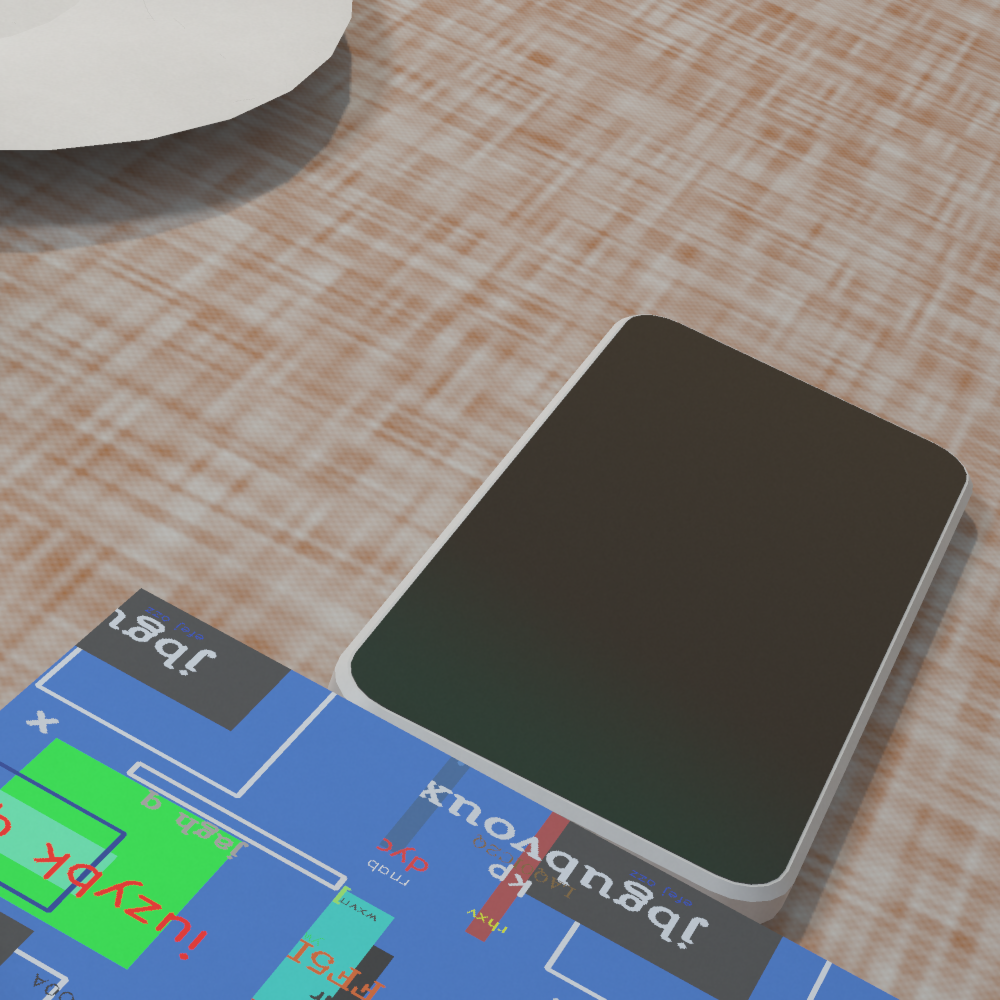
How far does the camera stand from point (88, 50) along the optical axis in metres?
0.532

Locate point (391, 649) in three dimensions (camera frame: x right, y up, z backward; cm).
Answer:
(-1.6, -2.3, -40.2)

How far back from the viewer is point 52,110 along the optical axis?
50.0cm

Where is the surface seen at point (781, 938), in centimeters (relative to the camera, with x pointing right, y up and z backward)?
(3.6, -5.6, -33.7)

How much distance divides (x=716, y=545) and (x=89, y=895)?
177mm

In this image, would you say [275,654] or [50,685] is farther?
[275,654]

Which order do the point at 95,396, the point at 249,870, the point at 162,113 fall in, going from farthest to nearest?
the point at 162,113 → the point at 95,396 → the point at 249,870

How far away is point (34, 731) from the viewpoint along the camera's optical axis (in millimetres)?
325

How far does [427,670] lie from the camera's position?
0.401 m

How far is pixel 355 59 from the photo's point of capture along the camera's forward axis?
59.1 cm

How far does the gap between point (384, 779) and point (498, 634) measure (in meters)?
0.079

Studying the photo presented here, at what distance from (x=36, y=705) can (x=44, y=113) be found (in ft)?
0.646

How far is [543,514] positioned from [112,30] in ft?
0.542

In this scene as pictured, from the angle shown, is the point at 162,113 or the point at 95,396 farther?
the point at 162,113

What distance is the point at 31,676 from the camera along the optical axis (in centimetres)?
38.4

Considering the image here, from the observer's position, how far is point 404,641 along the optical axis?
0.405 m

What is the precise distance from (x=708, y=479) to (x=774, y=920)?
105 mm

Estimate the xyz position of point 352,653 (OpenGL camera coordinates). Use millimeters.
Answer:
(-22, -23, -399)

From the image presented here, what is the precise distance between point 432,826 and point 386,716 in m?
0.058

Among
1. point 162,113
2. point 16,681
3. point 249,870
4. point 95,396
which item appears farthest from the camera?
point 162,113

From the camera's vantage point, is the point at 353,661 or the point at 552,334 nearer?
the point at 353,661

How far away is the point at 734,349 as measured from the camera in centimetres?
51.6

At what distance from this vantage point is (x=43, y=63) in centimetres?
52.0
